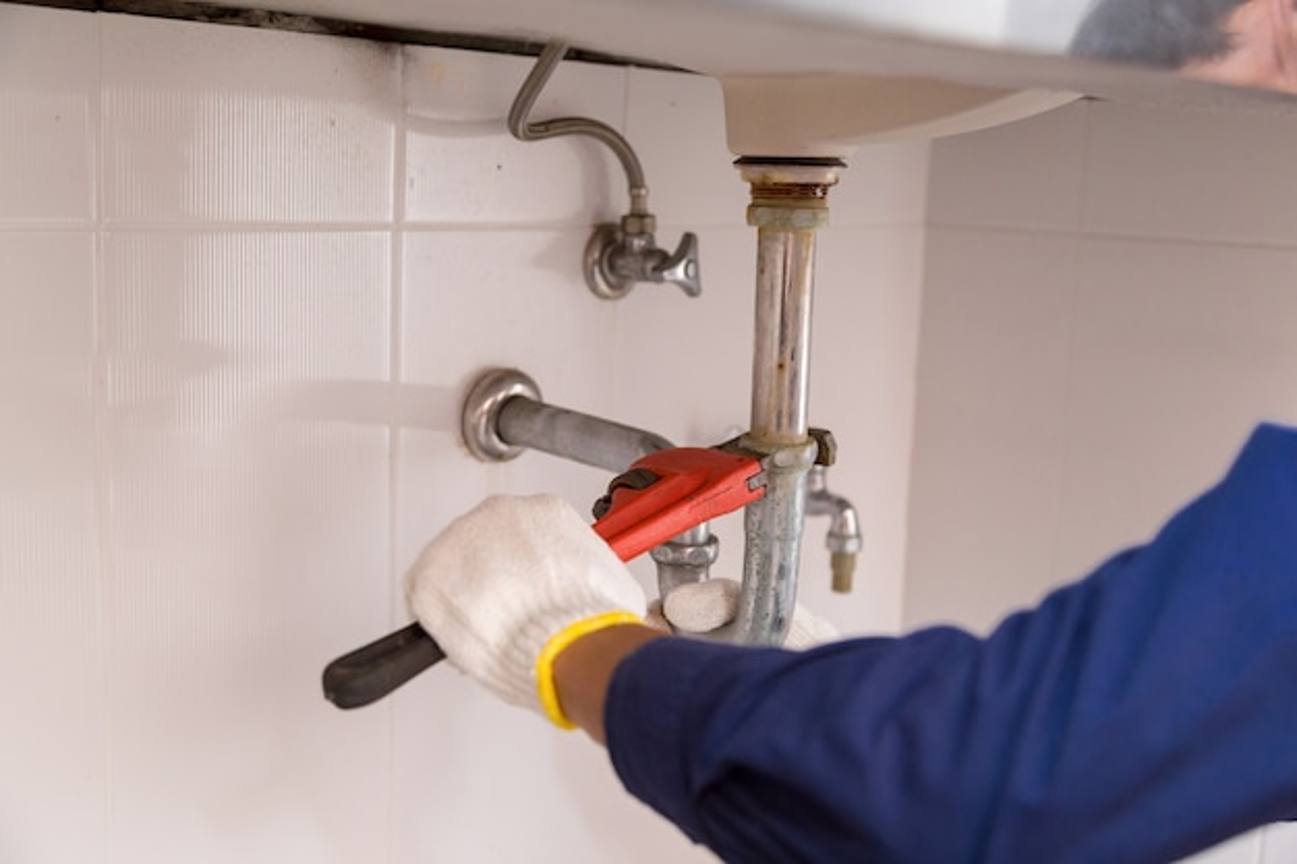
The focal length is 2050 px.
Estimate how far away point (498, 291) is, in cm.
144.2
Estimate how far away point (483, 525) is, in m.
1.068
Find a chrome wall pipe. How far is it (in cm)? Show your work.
Position in the image: (574, 440)
Opposite edges: (475, 382), (715, 558)
Size in the image = sqrt((715 - 475)^2 + (558 - 382)^2) = 298 px
Real size: about 20.4 cm
Depth = focal length * real size / size in the image = 2050 * 20.4 / 298 = 140.3 cm
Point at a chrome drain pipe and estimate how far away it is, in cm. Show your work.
Position in the image: (782, 384)
Opposite edges: (769, 641), (790, 160)
Size in the image = sqrt((790 - 769)^2 + (641 - 160)^2) = 481 px
Real size: about 30.5 cm
Depth = focal length * real size / size in the image = 2050 * 30.5 / 481 = 130.0 cm
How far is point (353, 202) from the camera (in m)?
1.342
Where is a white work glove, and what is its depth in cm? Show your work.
Position in the image: (519, 593)
Opposite edges: (411, 610), (632, 577)
Size in the image = sqrt((632 - 411)^2 + (610 - 577)^2) = 223 px
Real size: about 11.4 cm
Depth = focal length * real size / size in the image = 2050 * 11.4 / 223 = 104.8 cm
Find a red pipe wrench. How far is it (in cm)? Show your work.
Position in the image: (618, 523)
Opposite edges: (328, 697), (751, 456)
Size in the image = sqrt((751 - 328)^2 + (697 - 456)^2) = 487 px
Real size: about 28.6 cm
Depth = focal length * real size / size in the image = 2050 * 28.6 / 487 = 120.4 cm
